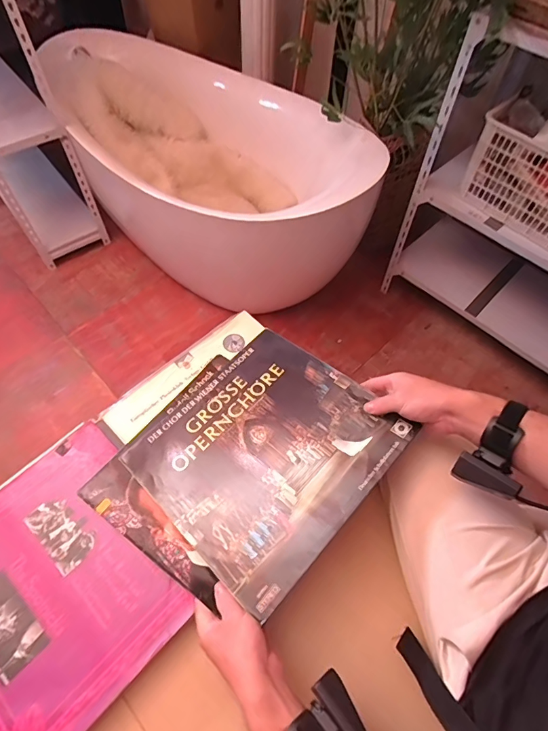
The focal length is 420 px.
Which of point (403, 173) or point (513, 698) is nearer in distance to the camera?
point (513, 698)

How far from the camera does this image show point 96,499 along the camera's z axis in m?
0.59

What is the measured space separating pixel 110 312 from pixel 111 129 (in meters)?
0.72

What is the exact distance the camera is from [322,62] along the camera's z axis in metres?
1.52

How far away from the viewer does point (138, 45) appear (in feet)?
5.41

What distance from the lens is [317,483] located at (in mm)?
555

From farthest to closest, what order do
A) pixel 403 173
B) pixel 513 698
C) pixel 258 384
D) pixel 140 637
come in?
pixel 403 173 → pixel 258 384 → pixel 140 637 → pixel 513 698

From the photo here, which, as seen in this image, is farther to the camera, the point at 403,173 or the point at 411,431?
the point at 403,173

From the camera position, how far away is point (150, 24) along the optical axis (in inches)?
70.48

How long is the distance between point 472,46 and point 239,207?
0.98 metres

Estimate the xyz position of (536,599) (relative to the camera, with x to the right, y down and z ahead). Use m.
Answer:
(0.287, 0.255, 0.458)

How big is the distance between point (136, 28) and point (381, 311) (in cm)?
163.9

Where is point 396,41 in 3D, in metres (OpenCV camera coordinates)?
(0.348, -0.920, 1.191)

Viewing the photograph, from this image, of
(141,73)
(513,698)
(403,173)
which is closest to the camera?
(513,698)

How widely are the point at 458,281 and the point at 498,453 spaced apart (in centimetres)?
121.9

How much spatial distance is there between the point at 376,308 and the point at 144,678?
1.54m

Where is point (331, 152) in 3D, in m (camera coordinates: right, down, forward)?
(0.208, -0.773, 1.525)

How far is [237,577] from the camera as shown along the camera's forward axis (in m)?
0.51

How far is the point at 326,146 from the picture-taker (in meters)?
1.53

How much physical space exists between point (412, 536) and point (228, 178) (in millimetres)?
1736

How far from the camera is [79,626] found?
1.734 feet

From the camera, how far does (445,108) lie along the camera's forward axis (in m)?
1.14

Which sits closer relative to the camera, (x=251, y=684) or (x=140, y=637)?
(x=251, y=684)
